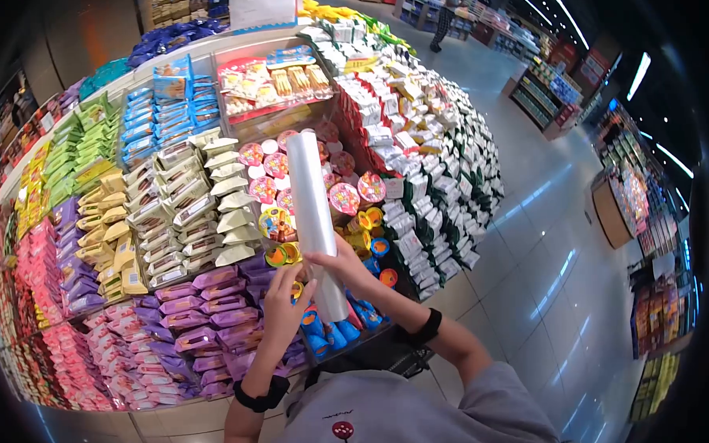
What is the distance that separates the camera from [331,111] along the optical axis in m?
0.65

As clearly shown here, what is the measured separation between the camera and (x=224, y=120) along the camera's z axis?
471mm

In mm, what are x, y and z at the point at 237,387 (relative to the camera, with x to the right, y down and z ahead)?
(-185, 271, 292)

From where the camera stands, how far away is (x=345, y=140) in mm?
678

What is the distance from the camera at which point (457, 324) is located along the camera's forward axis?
1.113 ft

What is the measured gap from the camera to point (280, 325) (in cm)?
31.4

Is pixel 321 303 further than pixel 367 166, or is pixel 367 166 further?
pixel 367 166

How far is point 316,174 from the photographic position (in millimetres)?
373

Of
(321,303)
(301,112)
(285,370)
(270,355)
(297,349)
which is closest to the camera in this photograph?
(270,355)

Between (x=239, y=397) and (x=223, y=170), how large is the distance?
429 mm

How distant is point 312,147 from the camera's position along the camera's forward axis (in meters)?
0.37

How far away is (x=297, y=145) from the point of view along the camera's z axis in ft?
1.18

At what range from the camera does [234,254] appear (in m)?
0.41

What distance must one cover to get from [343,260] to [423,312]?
15.1 centimetres

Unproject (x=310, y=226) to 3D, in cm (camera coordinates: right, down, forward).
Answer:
(-6.7, 0.7, 36.9)

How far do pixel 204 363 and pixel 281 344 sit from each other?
32.3cm

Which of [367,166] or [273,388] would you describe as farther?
[367,166]

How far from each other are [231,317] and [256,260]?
0.14 metres

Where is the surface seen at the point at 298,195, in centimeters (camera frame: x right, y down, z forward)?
(-8.6, -4.0, 36.5)

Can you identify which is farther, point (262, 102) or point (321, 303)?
point (262, 102)

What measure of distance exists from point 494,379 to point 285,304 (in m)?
0.30

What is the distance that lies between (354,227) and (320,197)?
0.21m

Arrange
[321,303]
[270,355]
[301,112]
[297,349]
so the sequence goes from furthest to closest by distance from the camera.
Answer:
[301,112] > [297,349] > [321,303] > [270,355]
